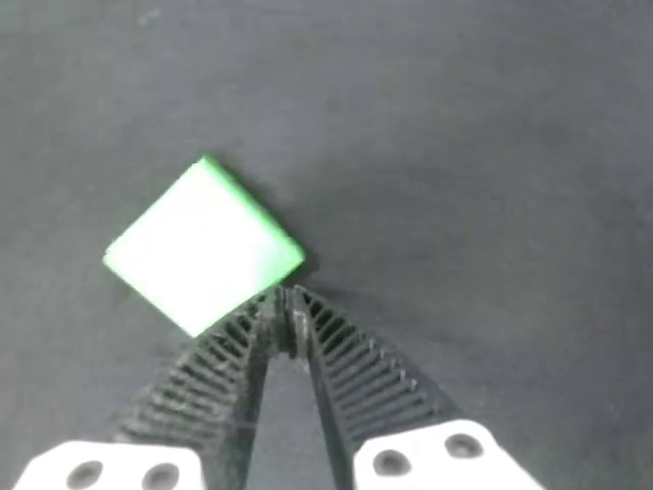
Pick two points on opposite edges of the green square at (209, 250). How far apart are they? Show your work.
Actual size ≈ 3.9 cm
Opposite edges: (153, 305), (258, 203)
Size in pixels = √((258 - 153)² + (305 - 203)²) = 146 px
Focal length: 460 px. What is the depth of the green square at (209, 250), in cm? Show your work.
Depth = focal length × actual size / size in pixels = 460 × 3.9 / 146 = 12.3 cm
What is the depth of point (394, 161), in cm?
12.0
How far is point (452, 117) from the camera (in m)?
0.118
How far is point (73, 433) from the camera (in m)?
0.136
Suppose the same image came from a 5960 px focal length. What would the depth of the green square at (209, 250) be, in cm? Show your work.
Depth = focal length × actual size / size in pixels = 5960 × 3.9 / 146 = 159.2 cm
